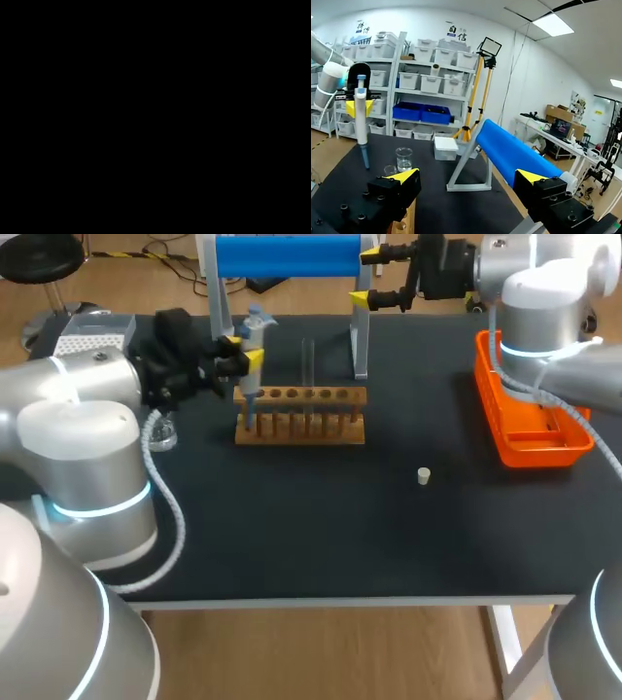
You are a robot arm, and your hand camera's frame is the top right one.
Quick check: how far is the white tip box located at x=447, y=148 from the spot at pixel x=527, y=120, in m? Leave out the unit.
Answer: 1.935
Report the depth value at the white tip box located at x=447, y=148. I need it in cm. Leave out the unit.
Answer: 59.1
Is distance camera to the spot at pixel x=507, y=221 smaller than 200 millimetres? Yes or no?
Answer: no
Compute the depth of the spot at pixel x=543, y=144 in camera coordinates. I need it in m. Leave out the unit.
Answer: 2.610
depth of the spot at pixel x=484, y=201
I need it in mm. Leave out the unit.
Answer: 374
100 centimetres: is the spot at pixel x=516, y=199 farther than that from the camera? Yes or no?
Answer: yes
